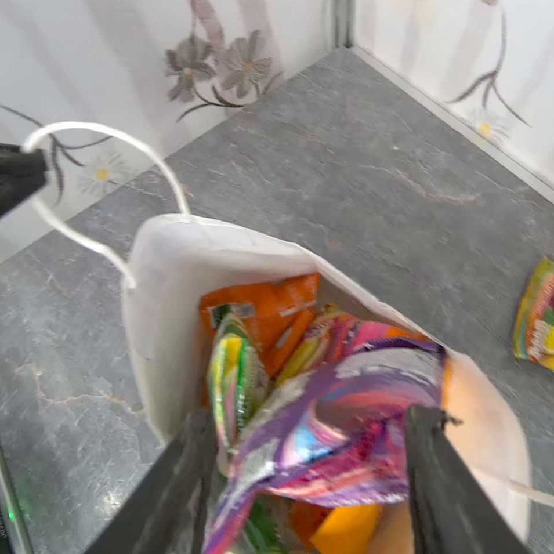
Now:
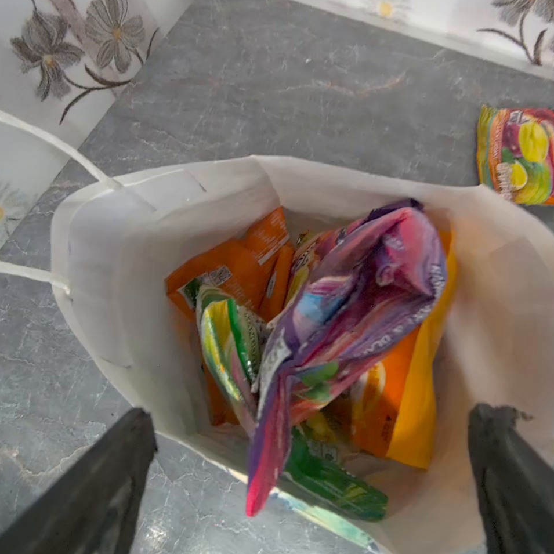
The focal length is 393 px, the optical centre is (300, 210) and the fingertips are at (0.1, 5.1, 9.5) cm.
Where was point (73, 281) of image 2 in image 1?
[138, 279]
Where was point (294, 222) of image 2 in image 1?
[324, 290]
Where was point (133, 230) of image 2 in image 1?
[192, 251]
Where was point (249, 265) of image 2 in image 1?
[272, 313]
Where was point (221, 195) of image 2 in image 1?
[268, 252]
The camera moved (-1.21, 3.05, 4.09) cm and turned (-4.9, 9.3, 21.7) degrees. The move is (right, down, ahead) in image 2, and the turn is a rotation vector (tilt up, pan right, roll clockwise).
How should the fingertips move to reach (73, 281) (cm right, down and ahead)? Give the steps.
Same point in image 1: (138, 279)
Lens distortion: small
Corrected for the turn = (138, 279) rotated by (4.9, -9.3, -21.7) degrees = (97, 320)
Shift in y = 320 - 281 = 39 px
Pixels from centre = 320 - 210 = 110 px
Depth = (focal length * move down - pixels from centre * move ahead) / shift = (393 * 3.05 - 110 * 4.09) / 39 = (1198.65 - 449.9) / 39 = 748.75 / 39 = 19.2 cm
Right of the camera ~ -11.2 cm
Down from the camera ~ 3.2 cm
From the fingertips = (right, down, depth) - fingertips = (-11.2, 3.2, 19.2) - (0.1, 5.1, 9.5) = (-11.3, -1.9, 9.7) cm
Is that point where the fingertips would close? no
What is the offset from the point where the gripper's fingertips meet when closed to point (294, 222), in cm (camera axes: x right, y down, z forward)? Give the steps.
Same point in image 1: (324, 290)
Lens distortion: small, but non-square pixels can throw off triangulation
Depth by eye ~ 36.1 cm
Right of the camera = (x - centre x) * depth / focal length = (294 - 300) * 36.1 / 393 = -0.6 cm
Down from the camera = (y - centre y) * depth / focal length = (222 - 210) * 36.1 / 393 = 1.1 cm
From the fingertips = (right, down, depth) - fingertips = (-0.6, 1.1, 36.1) - (0.1, 5.1, 9.5) = (-0.7, -4.0, 26.6) cm
Is that point where the fingertips would close? no
